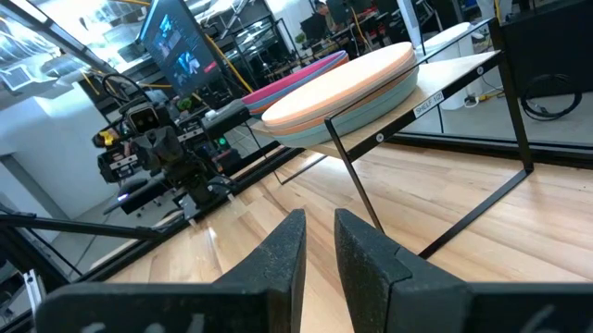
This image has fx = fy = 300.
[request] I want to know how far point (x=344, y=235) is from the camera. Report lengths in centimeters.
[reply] 9 cm
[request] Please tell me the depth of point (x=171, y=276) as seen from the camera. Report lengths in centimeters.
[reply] 53 cm
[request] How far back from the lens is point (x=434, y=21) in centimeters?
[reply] 392 cm
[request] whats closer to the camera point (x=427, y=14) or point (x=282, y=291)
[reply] point (x=282, y=291)
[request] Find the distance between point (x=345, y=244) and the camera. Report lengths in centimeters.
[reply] 9 cm
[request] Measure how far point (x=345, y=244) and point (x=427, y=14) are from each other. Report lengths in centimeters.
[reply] 468 cm
